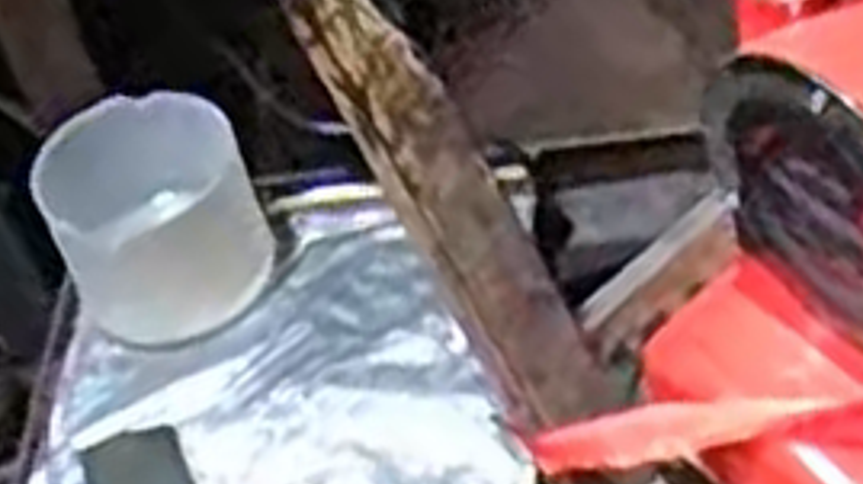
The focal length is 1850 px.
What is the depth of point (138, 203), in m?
0.82
